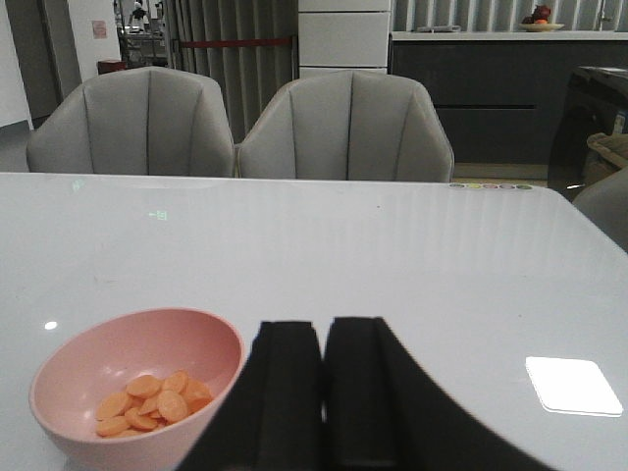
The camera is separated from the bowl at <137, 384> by 13.8 in.
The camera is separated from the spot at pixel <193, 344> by 14.6 in.
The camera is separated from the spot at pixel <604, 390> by 14.7 in.
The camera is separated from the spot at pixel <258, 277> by 21.4 in.
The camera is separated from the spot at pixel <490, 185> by 32.5 in.
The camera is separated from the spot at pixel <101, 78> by 46.1 in.
